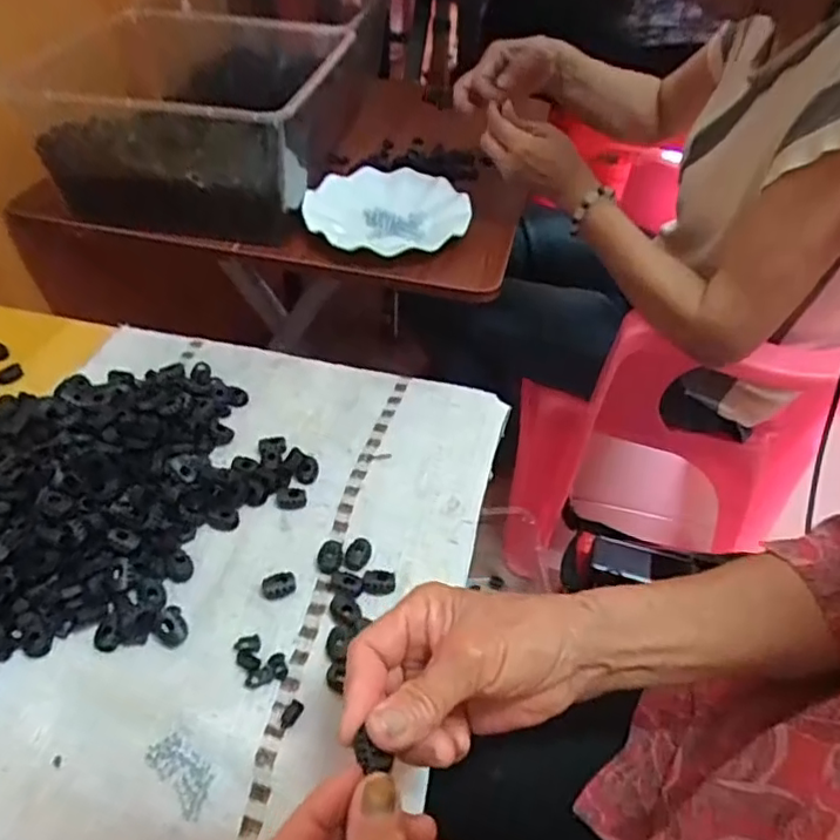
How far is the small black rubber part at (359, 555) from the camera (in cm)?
46.0
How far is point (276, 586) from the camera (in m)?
0.438
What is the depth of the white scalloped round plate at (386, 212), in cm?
74.2
